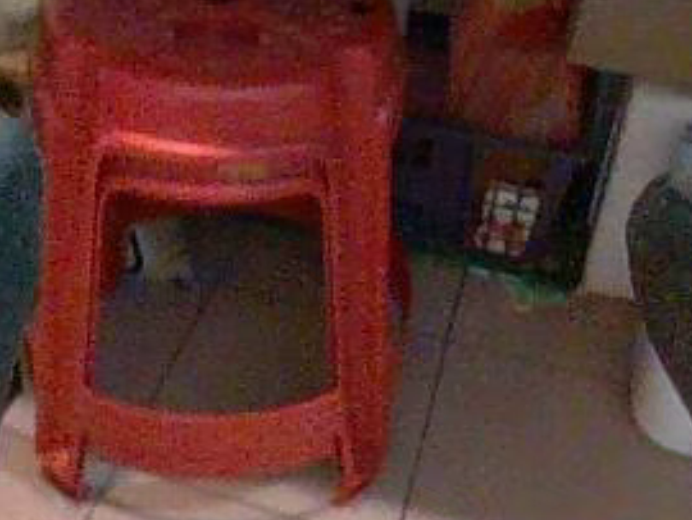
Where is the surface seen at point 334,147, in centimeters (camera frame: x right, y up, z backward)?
(-0.9, 8.8, -80.7)

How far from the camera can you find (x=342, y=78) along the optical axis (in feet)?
2.581

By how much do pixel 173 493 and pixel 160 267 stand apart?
11.50 inches

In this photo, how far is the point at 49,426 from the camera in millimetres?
977

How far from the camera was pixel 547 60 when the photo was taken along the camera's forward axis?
1.135 metres

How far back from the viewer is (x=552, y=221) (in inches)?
49.28

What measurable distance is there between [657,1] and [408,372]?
0.465 metres

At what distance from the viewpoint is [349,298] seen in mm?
893

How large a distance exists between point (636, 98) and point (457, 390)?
0.359 metres

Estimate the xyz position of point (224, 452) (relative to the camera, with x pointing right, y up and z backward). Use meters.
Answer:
(-0.110, -0.170, -0.961)

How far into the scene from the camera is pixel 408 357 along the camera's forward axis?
3.828ft

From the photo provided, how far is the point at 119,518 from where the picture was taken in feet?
3.234

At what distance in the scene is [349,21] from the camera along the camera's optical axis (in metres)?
0.814

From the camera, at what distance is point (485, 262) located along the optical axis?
1297mm

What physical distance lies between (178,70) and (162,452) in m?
0.368

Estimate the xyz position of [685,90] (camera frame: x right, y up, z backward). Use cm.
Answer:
(35.2, 17.7, -108.7)

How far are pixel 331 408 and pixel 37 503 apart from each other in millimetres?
290

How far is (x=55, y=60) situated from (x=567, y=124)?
0.618 meters
